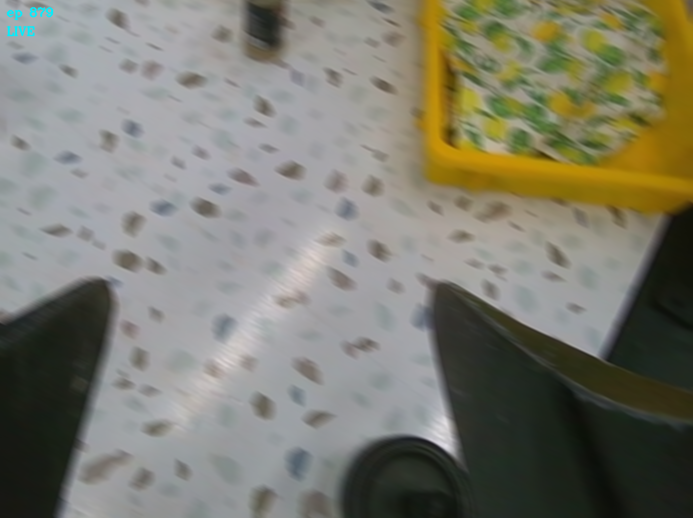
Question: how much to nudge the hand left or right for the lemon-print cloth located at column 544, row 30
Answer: right: 9.1 inches

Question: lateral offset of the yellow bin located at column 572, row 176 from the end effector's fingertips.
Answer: right: 8.3 inches

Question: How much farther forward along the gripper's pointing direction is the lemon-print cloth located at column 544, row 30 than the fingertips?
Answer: 14.1 inches

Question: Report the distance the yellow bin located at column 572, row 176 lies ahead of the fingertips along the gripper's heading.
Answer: 7.9 inches

